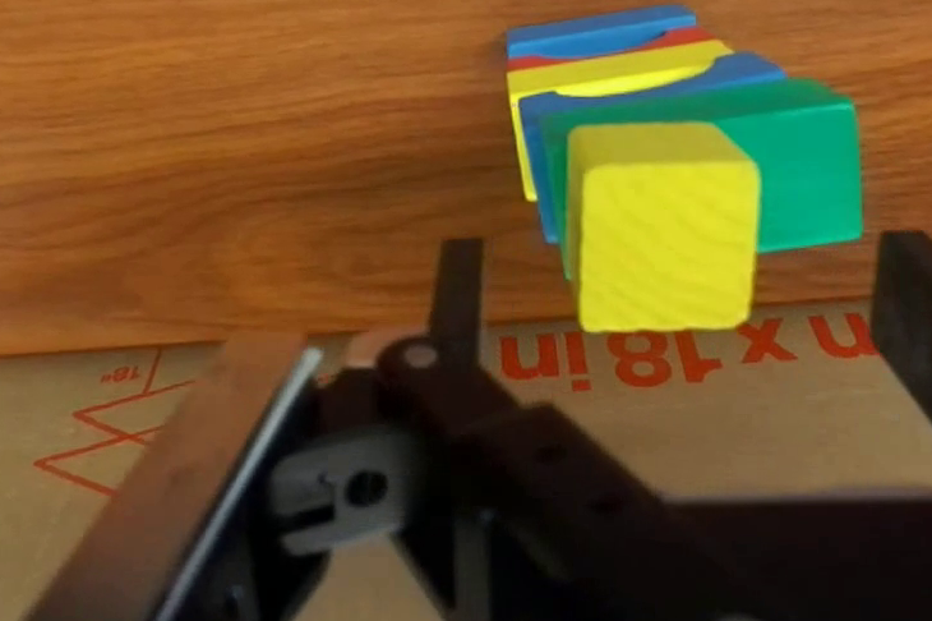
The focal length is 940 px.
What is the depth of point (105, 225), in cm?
33.6
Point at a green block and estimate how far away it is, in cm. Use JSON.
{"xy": [811, 179], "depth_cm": 18.2}
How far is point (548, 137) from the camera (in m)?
0.197
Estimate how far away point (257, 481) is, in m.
0.098
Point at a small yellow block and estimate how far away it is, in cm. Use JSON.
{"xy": [669, 243], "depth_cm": 15.9}
